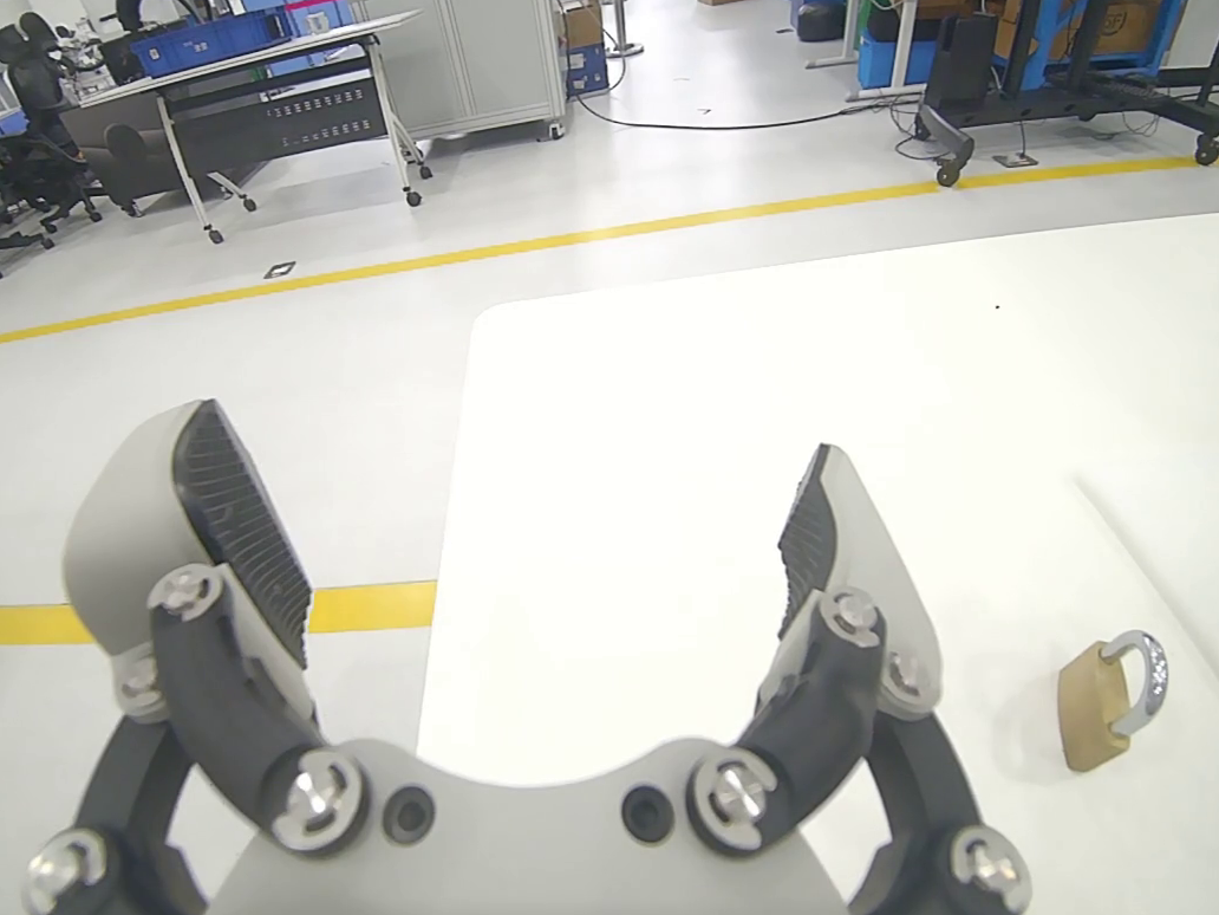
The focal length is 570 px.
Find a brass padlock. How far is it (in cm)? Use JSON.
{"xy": [1097, 721], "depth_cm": 20.3}
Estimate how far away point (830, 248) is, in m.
1.79
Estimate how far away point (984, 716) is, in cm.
23.6
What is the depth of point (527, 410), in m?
0.42
